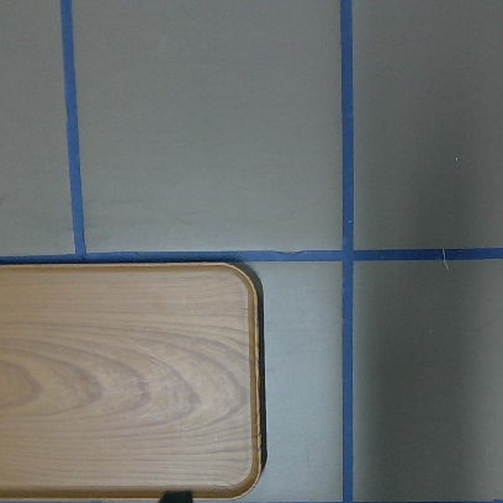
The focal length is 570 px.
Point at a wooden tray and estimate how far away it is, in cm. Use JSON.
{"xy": [85, 381], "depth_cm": 53.4}
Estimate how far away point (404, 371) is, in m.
0.531
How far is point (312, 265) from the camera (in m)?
0.520
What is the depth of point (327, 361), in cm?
53.1
